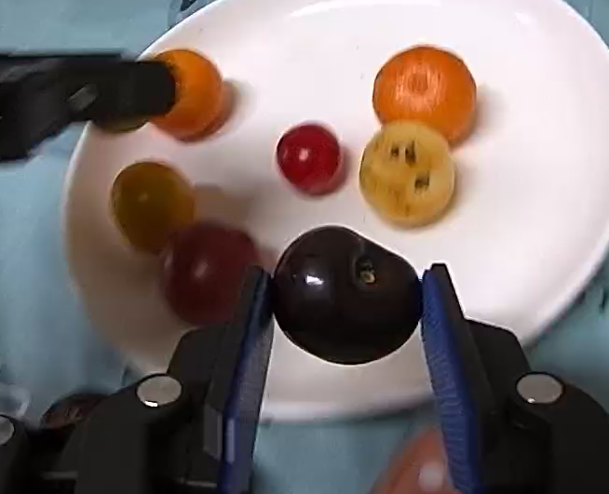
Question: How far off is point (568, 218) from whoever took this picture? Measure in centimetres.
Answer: 19.3 cm

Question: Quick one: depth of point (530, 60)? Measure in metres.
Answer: 0.240 m

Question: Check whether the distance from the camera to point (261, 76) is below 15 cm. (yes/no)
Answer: no

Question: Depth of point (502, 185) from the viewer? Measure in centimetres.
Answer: 22.4 cm

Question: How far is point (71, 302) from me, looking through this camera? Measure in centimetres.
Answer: 26.0 cm

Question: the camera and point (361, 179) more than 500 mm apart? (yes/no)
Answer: no

